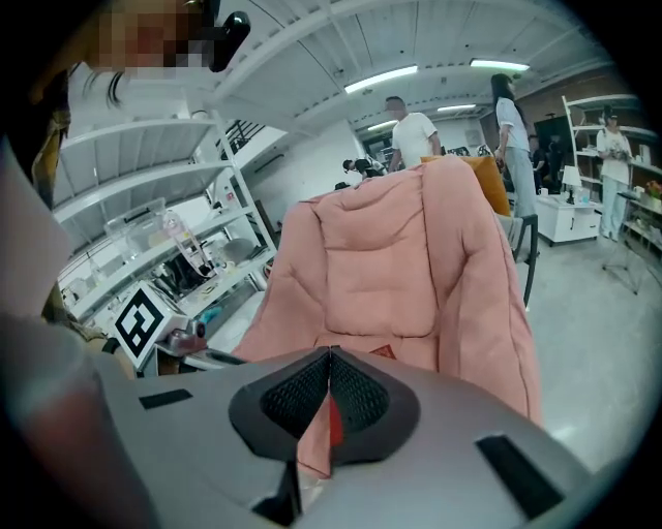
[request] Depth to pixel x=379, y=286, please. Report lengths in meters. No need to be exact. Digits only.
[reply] 0.47
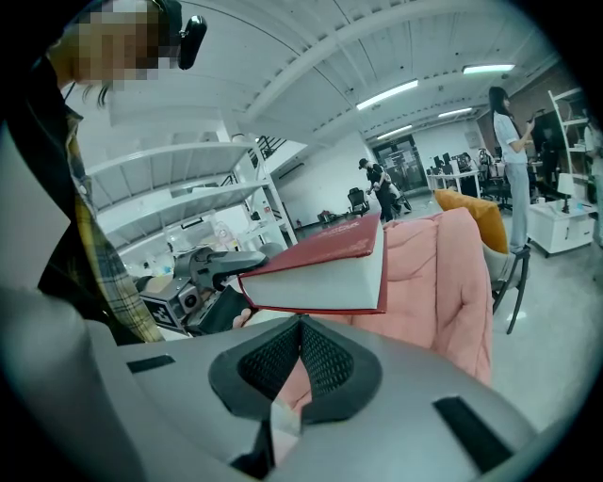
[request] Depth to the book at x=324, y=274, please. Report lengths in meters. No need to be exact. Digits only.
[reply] 0.12
